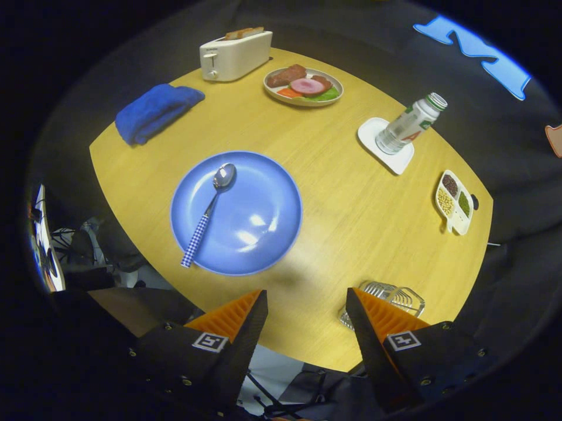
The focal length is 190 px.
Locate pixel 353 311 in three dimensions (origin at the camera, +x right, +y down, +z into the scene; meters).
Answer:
(0.050, 0.086, 0.114)

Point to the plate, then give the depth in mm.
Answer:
(258, 222), 292 mm

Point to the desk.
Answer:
(340, 193)

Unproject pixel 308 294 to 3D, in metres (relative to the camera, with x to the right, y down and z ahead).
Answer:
(0.038, 0.148, 0.267)

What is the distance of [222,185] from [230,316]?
232mm

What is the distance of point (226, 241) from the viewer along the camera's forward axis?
0.279 meters

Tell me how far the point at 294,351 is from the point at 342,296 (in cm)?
14.1

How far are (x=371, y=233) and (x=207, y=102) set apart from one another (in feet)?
1.602

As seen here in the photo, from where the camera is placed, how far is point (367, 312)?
0.313 ft

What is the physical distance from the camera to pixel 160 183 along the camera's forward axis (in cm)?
30.2

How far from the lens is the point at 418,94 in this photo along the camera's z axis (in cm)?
35.0

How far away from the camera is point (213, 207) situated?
0.952 feet

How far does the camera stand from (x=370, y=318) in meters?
0.087

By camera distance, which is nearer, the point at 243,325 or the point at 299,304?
the point at 243,325

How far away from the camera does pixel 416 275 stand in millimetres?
283

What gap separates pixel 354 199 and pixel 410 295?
0.242 meters

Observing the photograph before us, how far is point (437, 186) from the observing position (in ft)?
1.159

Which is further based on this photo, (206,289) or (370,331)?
(206,289)

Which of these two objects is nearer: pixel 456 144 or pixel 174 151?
pixel 174 151
